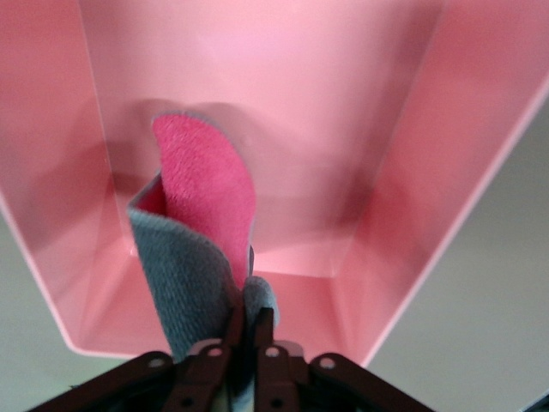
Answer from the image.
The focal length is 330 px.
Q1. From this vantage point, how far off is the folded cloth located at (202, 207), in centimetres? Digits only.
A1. 20.3

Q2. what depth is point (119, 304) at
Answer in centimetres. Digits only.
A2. 29.8

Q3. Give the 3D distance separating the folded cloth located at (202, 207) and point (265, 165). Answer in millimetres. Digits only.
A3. 84

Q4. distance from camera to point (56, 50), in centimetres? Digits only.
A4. 18.9

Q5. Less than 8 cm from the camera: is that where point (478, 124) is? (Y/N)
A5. N

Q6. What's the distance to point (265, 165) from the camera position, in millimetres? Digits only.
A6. 270

